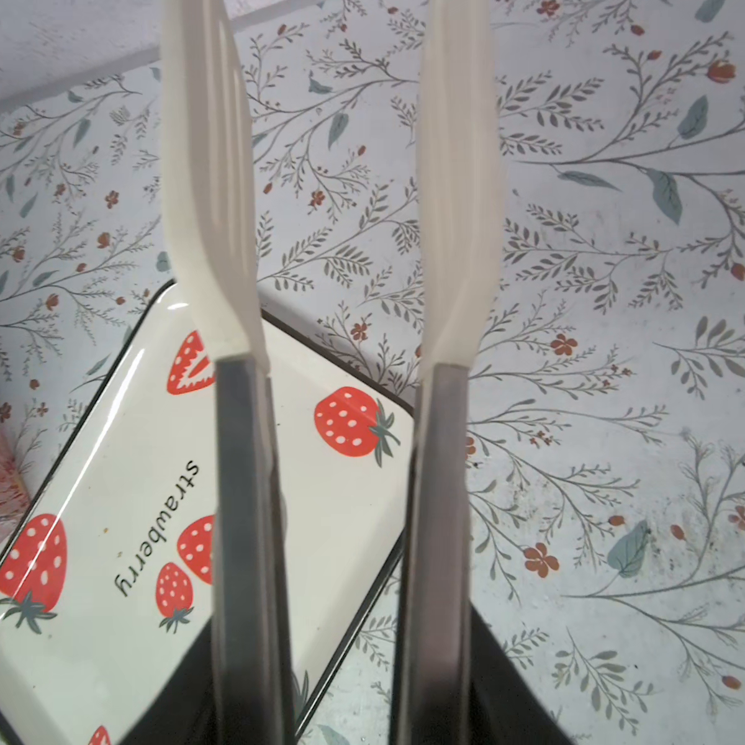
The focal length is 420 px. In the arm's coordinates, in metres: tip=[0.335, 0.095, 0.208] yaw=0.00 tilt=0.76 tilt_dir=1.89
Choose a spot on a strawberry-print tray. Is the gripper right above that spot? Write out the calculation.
Strawberry-print tray: pixel (87, 616)
Going straight down, the gripper lands at: (427, 517)
Error right in the picture ≈ -0.263 m
Error up in the picture ≈ -0.072 m
Picture right, in the arm's axes = (cos(yaw), sin(yaw)) = (cos(0.00), sin(0.00)) = (1.000, 0.000)
Picture up, in the arm's axes = (-sin(yaw), cos(yaw)) = (0.000, 1.000)
Move = error right × picture right + error up × picture up = -0.263 × (1.000, 0.000) + (-0.072) × (0.000, 1.000) = (-0.263, -0.072) m
Target = tip + move = (0.335, 0.095) + (-0.263, -0.072) = (0.072, 0.023) m
Length of the move = √((-0.263)² + (-0.072)²) = 0.273 m
Lined up (within 0.02 m)? 0.273 ≥ 0.02, so no
